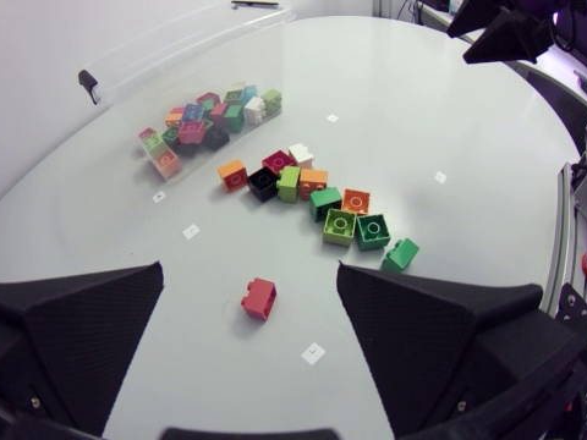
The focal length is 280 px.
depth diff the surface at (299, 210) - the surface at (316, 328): 3.0 inches
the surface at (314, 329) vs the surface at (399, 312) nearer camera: the surface at (399, 312)
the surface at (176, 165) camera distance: 13.6 inches
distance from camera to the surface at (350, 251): 11.8 inches
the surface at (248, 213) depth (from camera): 13.1 inches
